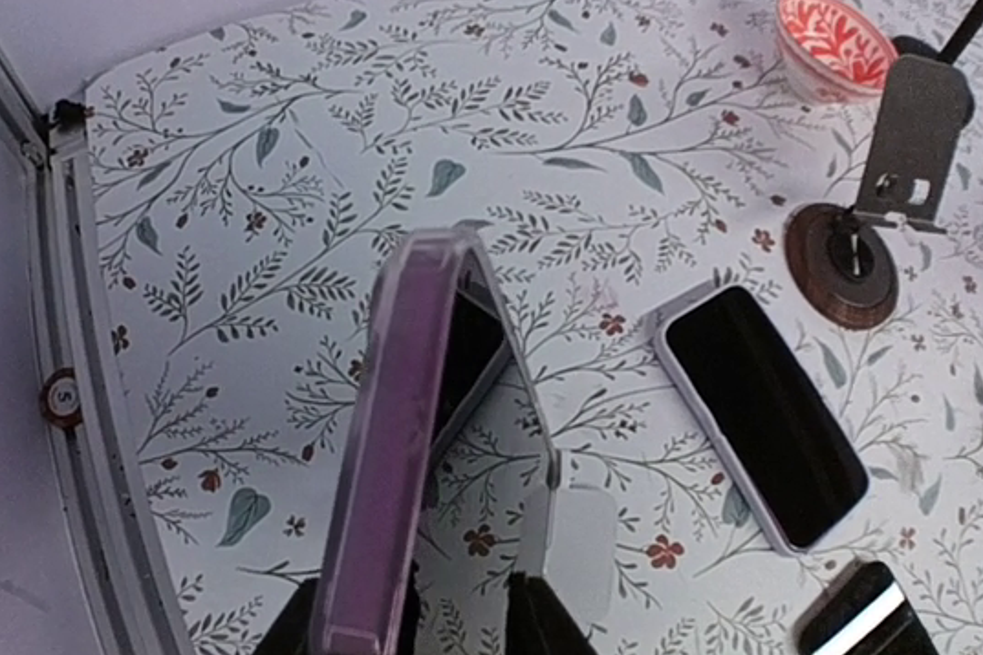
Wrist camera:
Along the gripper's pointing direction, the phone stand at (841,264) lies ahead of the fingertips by 249 mm.
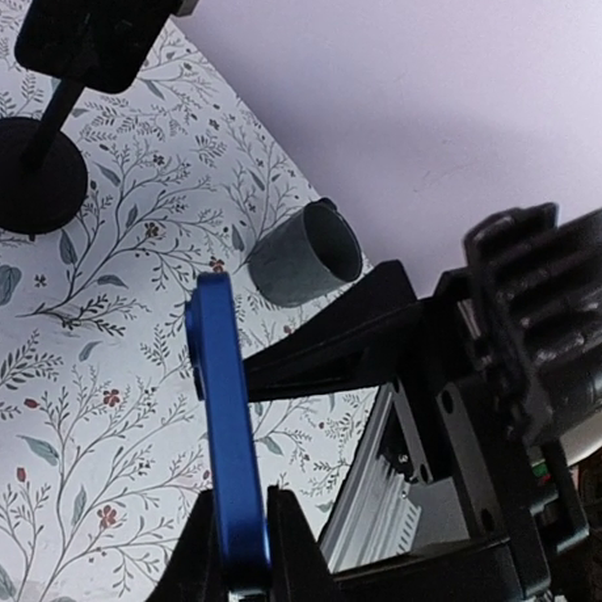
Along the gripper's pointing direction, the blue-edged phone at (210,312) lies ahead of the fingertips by 16 mm.
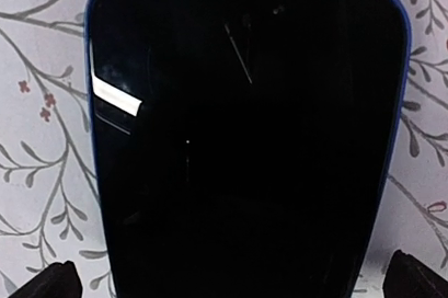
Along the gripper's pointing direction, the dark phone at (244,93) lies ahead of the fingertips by 10 mm.
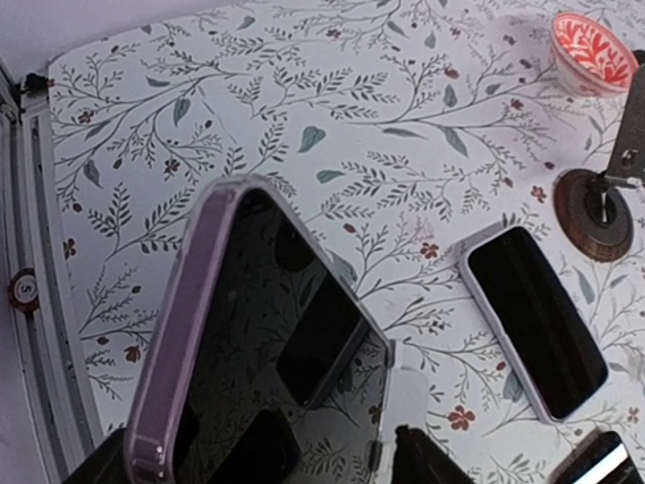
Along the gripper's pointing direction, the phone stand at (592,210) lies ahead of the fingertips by 237 mm.
